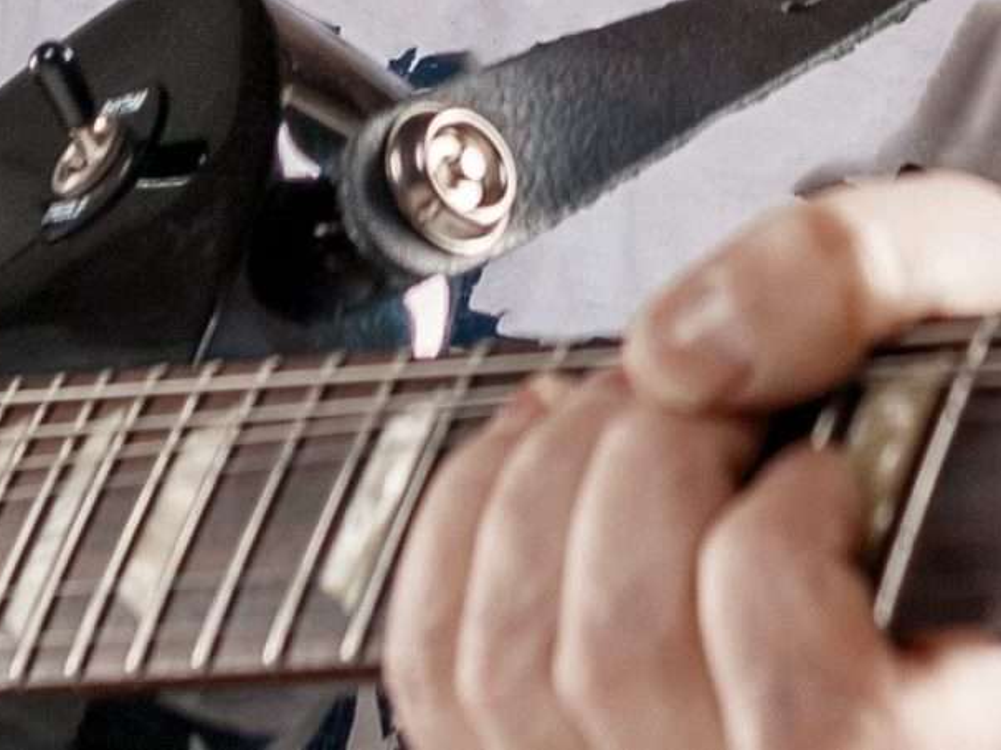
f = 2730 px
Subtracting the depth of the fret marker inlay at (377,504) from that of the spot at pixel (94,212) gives 10.8 centimeters.
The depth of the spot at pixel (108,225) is 51.0 centimeters.
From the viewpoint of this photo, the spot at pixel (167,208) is 50.3 centimeters away.
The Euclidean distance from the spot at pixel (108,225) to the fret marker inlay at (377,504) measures 12.2 centimeters.
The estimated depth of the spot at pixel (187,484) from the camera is 43.6 centimeters.
